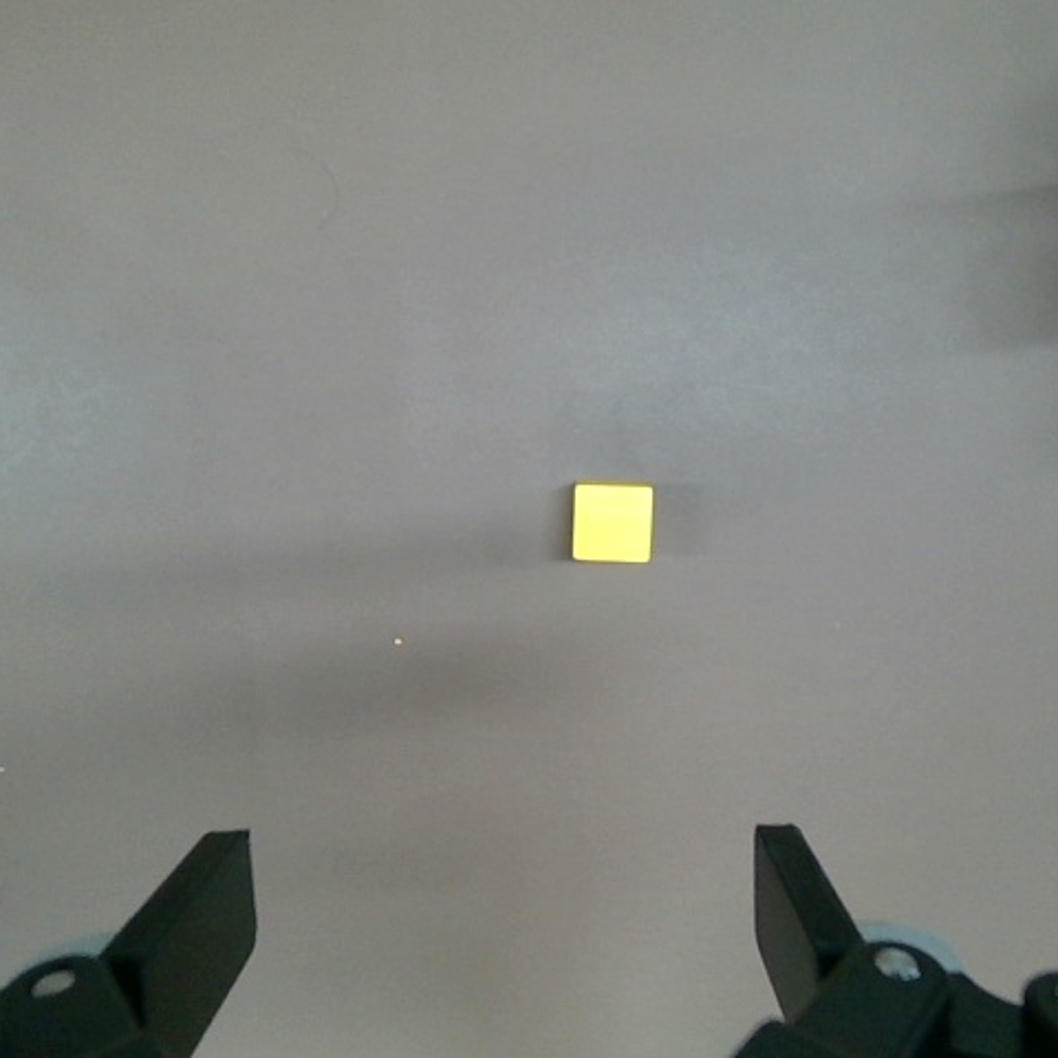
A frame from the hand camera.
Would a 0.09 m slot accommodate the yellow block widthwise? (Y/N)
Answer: Y.
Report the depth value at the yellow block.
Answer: Approx. 0.563 m.
